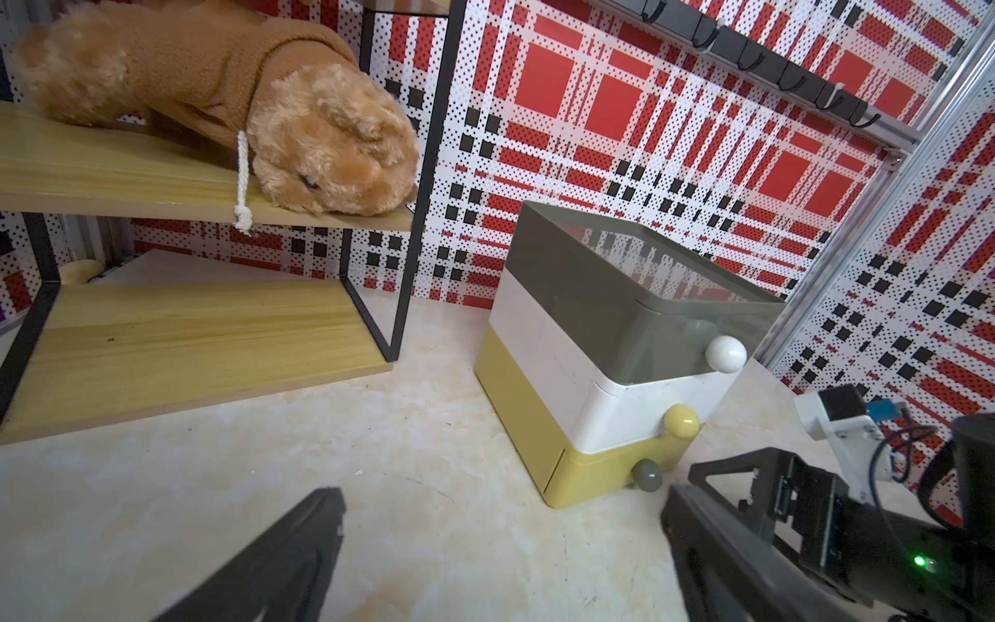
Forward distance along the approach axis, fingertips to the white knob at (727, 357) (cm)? 16.6 centimetres ahead.
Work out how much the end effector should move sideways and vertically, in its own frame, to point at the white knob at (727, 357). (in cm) It's 17.6 centimetres right and 6.9 centimetres down.
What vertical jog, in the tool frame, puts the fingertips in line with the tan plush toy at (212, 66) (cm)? Move 11.7 centimetres up.
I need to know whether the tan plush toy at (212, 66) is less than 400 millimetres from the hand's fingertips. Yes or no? yes
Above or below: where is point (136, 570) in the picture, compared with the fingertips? In the picture, point (136, 570) is below the fingertips.
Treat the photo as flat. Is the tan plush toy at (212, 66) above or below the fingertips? In the photo, the tan plush toy at (212, 66) is above the fingertips.
